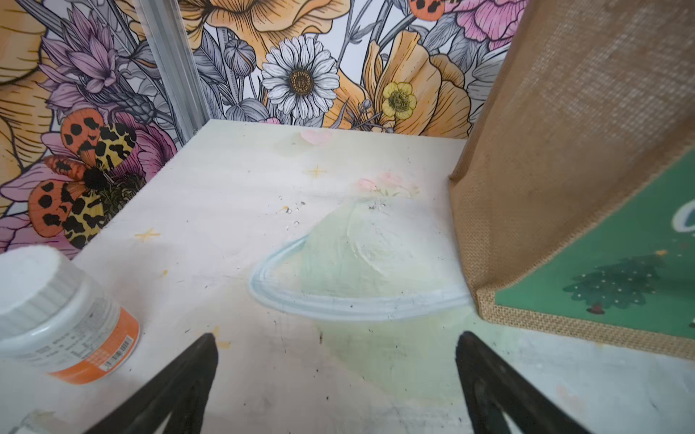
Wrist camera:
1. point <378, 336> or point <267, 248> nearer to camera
point <378, 336>
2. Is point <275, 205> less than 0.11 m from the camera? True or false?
false
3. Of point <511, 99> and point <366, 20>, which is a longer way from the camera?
point <366, 20>
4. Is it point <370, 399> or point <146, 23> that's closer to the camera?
point <370, 399>
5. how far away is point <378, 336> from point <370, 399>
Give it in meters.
0.037
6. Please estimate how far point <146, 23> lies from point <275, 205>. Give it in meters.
0.316
